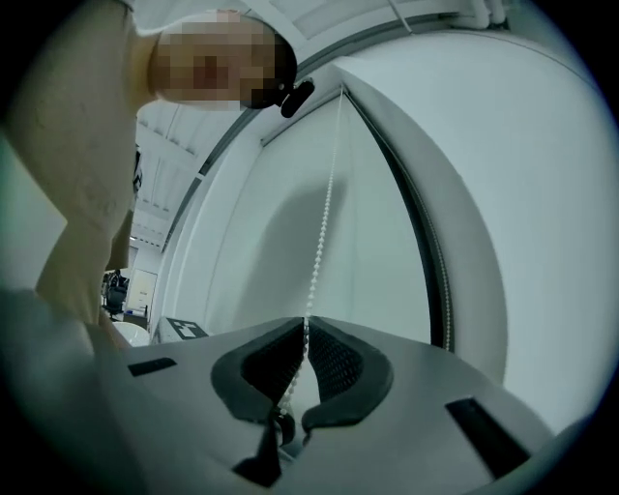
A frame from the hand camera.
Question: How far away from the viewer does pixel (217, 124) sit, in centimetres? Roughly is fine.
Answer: 105 cm

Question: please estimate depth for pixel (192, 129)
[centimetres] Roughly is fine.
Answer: 107 cm

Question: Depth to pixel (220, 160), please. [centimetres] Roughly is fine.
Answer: 129 cm

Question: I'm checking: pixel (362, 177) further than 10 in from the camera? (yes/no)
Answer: yes

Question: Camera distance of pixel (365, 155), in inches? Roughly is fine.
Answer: 17 in

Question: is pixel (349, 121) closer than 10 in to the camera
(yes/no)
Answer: no

